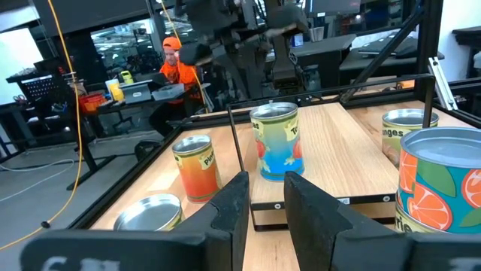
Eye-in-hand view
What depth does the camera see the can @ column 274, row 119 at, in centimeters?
31.4 cm.

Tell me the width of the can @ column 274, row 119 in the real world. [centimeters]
5.9 cm.

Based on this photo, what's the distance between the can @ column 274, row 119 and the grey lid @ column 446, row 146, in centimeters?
17.7 cm.

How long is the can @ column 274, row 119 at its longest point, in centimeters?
11.2 cm.

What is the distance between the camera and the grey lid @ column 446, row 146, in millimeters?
178 mm.

